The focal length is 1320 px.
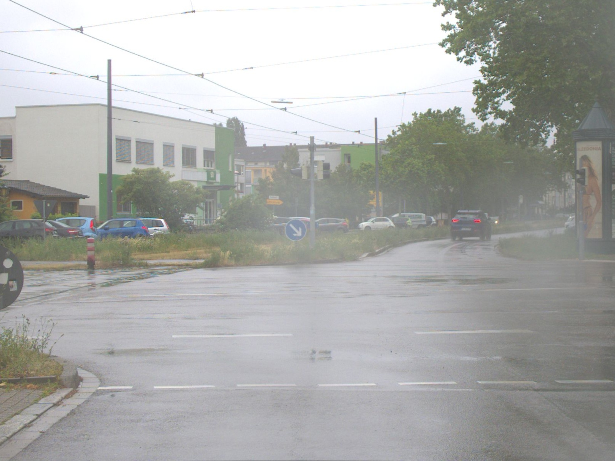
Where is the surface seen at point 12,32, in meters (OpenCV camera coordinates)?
(-2.09, -1.40, 9.30)

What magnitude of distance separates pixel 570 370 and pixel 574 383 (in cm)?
67

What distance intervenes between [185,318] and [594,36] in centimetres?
3380

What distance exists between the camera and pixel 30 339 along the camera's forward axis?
39.2 ft

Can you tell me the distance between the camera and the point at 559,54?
1944 inches

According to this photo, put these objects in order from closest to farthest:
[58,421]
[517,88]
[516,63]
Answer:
1. [58,421]
2. [516,63]
3. [517,88]

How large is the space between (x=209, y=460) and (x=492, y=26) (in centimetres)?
4416

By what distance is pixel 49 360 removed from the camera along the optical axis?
11.8 metres

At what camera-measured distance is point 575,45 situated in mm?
48770

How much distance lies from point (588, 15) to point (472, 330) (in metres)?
35.3

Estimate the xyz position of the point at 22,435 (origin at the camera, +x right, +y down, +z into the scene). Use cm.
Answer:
(-190, 136, 873)

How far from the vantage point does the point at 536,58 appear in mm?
49615

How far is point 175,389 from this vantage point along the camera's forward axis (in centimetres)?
1099

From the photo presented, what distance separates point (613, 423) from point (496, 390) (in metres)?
1.59

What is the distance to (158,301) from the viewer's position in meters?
20.8

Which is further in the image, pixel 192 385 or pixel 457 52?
pixel 457 52

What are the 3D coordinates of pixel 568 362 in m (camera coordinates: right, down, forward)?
(2.63, 1.32, 13.33)

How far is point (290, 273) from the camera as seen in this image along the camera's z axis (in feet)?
95.5

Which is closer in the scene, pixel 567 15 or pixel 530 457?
pixel 530 457

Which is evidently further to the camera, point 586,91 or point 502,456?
point 586,91

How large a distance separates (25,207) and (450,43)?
90.3 feet

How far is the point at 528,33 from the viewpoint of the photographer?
50022 mm

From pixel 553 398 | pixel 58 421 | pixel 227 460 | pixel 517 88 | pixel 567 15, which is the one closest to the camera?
pixel 227 460
